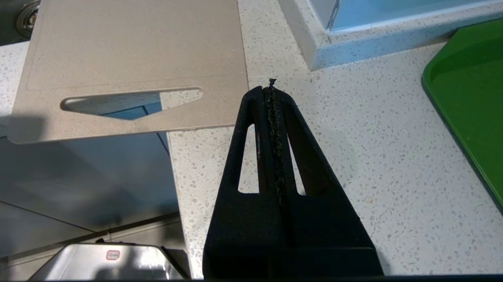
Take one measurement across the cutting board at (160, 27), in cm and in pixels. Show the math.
Physical span ~ 24.7 cm
Edge pixels: (32, 38), (239, 21)
Span in the image = sqrt((239 - 32)**2 + (38 - 21)**2) = 208 px
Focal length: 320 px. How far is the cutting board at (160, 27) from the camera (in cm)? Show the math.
Depth = focal length * physical span / span in the image = 320 * 24.7 / 208 = 38.0 cm
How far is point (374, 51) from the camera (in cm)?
35.3
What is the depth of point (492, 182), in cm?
28.6
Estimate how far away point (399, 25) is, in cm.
33.3
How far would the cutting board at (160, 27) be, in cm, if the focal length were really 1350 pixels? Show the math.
Depth = focal length * physical span / span in the image = 1350 * 24.7 / 208 = 160.3 cm
